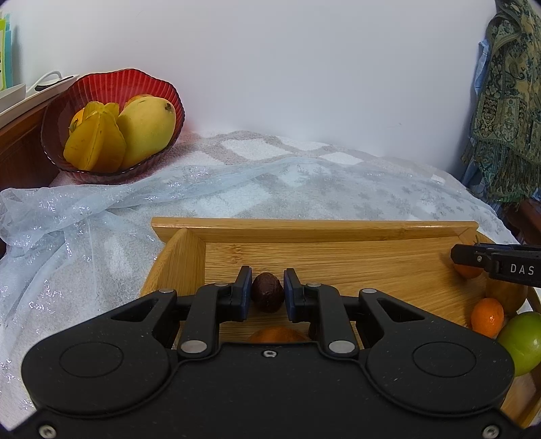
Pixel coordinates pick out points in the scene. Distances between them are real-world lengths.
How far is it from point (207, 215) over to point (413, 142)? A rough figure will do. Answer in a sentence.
distance from point (207, 215) to point (413, 142) is roughly 550 mm
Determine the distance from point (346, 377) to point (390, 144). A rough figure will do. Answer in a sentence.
A straight line from point (346, 377) to point (390, 144) would be 600 mm long.
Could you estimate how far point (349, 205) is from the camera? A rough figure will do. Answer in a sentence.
By my estimate, point (349, 205) is 294 mm from the camera.
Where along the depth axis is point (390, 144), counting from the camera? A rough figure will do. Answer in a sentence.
Looking through the camera, point (390, 144) is about 542 mm away.
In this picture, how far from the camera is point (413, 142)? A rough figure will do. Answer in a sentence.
The photo places point (413, 142) at a depth of 544 mm.
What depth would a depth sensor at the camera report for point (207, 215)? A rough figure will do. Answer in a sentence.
By my estimate, point (207, 215) is 239 mm from the camera.
